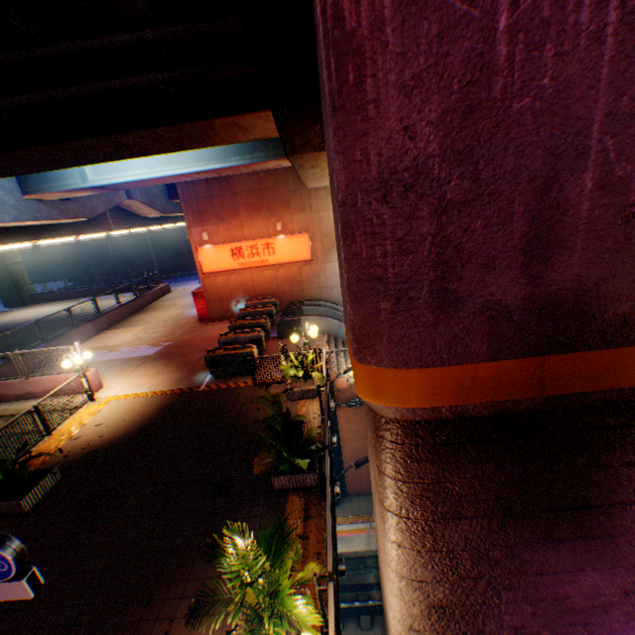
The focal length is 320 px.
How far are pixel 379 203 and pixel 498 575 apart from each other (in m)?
3.53

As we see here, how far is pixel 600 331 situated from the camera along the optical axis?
2.09 metres

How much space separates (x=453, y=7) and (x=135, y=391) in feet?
47.8

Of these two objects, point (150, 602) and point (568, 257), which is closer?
point (568, 257)

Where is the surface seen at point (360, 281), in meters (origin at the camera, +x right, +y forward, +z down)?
(0.29, 2.12, -0.24)

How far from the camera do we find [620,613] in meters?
3.13

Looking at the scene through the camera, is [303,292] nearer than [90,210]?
No

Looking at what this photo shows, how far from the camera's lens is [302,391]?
1058 cm

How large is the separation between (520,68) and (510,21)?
214 mm

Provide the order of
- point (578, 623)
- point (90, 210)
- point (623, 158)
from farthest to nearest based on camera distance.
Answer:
point (90, 210) > point (578, 623) > point (623, 158)

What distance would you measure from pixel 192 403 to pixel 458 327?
1121cm

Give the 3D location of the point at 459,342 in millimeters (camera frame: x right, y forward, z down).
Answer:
(953, 2125, 169)

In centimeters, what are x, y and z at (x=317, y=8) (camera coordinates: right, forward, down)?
(0, 177, -172)

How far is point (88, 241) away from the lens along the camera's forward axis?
43.2 metres

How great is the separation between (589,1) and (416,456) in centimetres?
287

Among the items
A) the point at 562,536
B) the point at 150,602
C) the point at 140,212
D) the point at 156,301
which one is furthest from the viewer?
the point at 156,301

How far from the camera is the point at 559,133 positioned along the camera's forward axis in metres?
1.72

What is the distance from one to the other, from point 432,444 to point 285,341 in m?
13.5

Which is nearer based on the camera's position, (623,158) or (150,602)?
(623,158)

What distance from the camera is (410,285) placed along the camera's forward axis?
6.62ft

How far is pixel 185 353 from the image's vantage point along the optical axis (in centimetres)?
1592

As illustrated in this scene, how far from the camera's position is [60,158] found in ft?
21.3

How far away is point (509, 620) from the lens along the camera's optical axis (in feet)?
10.4
